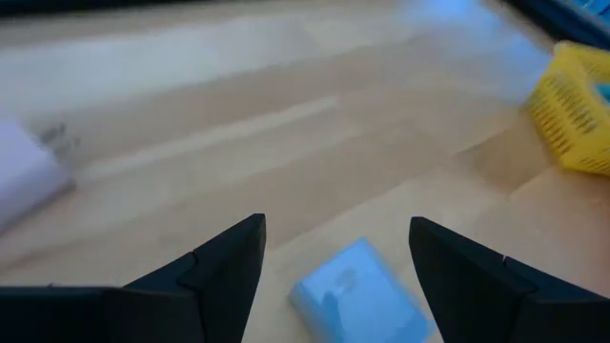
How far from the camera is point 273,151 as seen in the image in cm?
21.3

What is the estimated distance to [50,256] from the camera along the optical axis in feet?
0.487

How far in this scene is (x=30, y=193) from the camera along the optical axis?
150mm

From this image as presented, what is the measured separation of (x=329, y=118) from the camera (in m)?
0.243

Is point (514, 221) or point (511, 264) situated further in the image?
point (514, 221)

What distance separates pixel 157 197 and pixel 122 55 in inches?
5.01

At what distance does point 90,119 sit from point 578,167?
0.376 meters

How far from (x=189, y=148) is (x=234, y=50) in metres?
0.110

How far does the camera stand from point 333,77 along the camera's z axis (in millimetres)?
272

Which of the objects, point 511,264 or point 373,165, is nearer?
point 511,264

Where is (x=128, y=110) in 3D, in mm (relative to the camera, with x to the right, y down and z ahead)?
(-120, -42, 204)

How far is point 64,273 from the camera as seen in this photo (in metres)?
0.146

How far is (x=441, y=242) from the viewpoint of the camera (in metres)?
0.084

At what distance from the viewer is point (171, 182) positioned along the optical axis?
0.603 ft

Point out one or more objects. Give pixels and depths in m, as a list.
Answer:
- blue plug block (357, 297): 0.144 m

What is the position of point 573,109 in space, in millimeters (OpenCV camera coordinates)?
(218, -54, 251)

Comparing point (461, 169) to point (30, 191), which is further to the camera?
point (461, 169)

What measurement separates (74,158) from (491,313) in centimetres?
21.2
